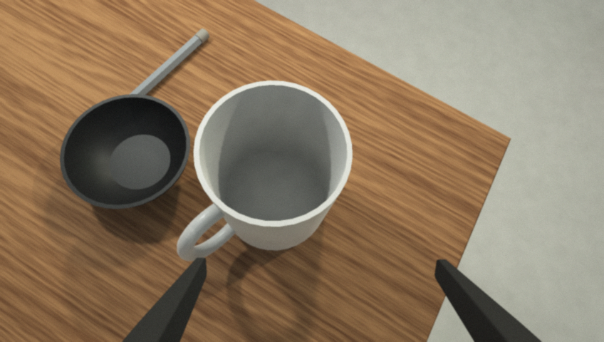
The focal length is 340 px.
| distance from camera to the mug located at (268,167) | 30.5 centimetres. |
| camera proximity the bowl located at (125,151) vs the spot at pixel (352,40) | The bowl located at (125,151). |
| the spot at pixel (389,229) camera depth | 29.8 centimetres. |
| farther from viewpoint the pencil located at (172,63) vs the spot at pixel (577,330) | The spot at pixel (577,330). |
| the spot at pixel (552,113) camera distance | 146.0 centimetres. |
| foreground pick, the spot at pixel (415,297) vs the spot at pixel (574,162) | The spot at pixel (415,297). |
